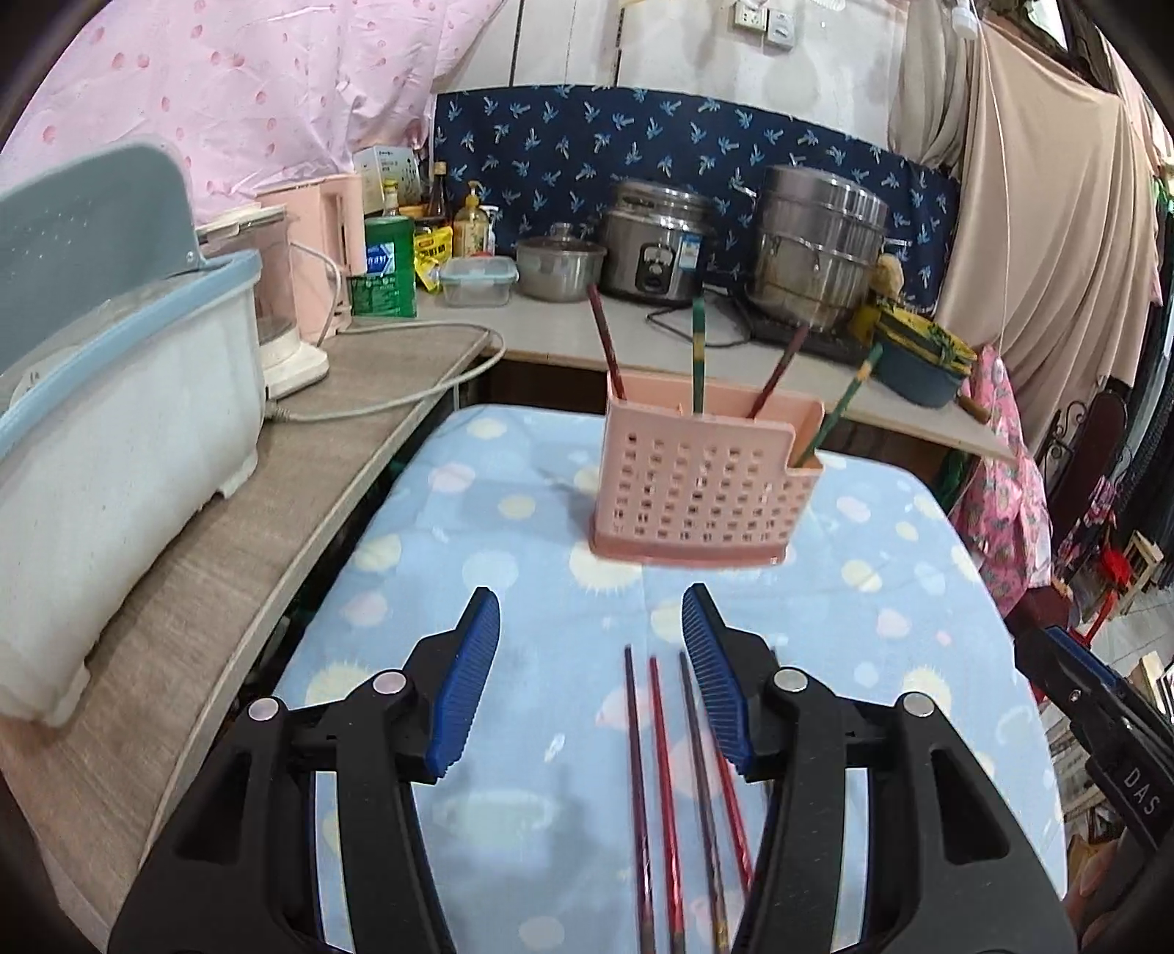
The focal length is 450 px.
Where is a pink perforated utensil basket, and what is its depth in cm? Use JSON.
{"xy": [695, 492], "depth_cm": 33.8}
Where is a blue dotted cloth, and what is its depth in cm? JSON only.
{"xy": [878, 601], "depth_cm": 35.5}
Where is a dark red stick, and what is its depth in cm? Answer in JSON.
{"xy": [629, 671], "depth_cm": 29.6}
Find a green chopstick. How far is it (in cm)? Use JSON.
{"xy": [862, 376], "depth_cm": 33.3}
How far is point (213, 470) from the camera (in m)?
0.255
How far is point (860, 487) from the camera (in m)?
0.506
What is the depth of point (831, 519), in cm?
45.0
